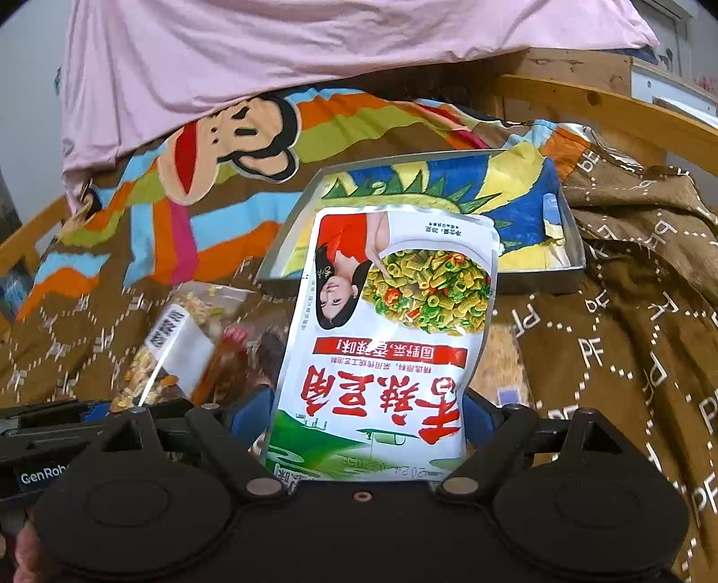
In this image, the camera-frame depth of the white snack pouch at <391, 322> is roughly 13 cm.
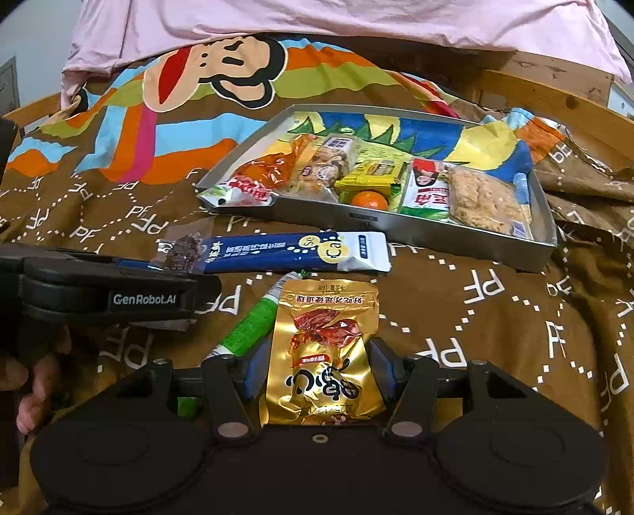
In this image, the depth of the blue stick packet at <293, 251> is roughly 22 cm.
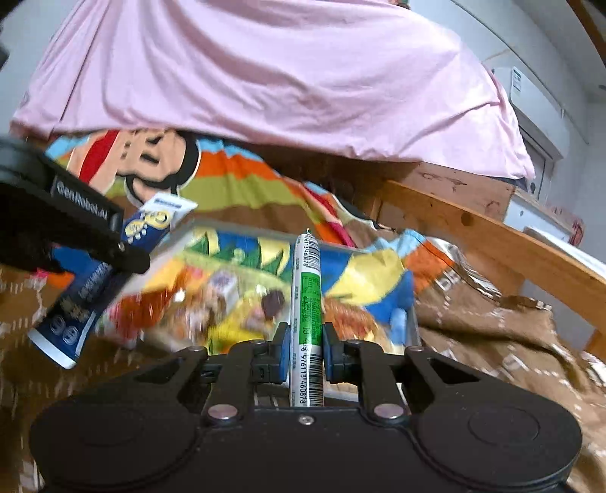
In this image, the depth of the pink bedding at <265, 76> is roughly 55 cm.
